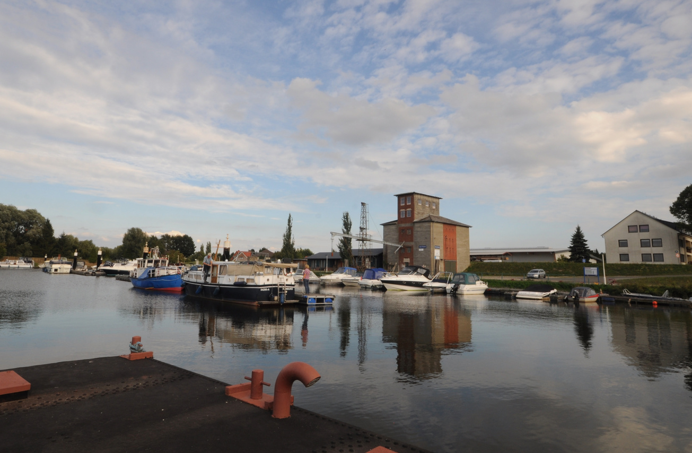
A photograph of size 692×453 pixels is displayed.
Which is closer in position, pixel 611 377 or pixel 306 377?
pixel 306 377

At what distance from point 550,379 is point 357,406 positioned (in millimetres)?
8277

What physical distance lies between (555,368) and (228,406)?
1503 cm

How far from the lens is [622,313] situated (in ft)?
127

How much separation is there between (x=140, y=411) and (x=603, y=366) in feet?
60.4

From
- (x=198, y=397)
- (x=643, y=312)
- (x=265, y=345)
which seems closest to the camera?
(x=198, y=397)

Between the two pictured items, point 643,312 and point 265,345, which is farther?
point 643,312

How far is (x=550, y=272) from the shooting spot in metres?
77.0

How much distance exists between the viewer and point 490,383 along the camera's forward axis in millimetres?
15004

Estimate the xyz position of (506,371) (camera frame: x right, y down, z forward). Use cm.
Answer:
(618, 567, 1692)

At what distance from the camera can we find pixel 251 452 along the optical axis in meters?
5.85

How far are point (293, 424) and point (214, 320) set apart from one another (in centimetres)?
2412

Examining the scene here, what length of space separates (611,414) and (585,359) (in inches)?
313

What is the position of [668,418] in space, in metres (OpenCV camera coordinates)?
(8.83, 5.27, 12.39)

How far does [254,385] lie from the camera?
8.05 m

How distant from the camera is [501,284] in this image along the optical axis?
213 feet

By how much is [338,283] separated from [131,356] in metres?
66.4

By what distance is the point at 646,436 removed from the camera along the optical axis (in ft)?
36.1

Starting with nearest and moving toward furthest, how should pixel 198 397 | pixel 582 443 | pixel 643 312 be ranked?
pixel 198 397, pixel 582 443, pixel 643 312

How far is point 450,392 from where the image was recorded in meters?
13.7

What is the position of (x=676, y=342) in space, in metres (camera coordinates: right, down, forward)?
(17.88, 6.30, 24.29)

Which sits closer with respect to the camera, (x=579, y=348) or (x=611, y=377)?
(x=611, y=377)

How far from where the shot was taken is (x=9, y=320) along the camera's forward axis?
24601mm
